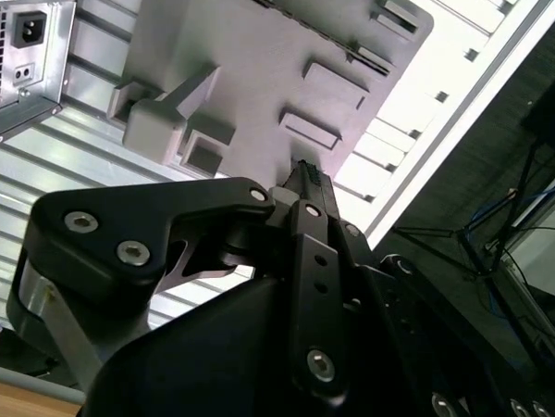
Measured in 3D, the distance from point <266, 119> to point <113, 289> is 28.5 centimeters.
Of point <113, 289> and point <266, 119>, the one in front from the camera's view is point <113, 289>.
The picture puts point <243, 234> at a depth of 11.2 centimeters.
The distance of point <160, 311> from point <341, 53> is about 38.6 centimeters.
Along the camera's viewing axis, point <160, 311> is 48.9 centimeters out.
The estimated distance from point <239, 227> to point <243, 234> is 0.3 centimeters.
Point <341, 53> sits 30.4 centimeters from the camera.
